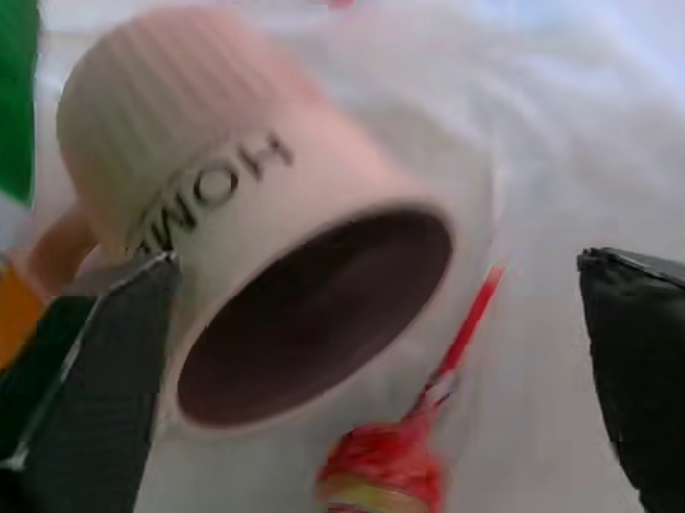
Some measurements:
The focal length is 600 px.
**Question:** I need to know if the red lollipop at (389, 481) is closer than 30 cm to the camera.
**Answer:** yes

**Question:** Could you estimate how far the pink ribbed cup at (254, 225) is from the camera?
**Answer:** ~10.8 cm

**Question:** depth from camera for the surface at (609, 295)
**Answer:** ~8.9 cm

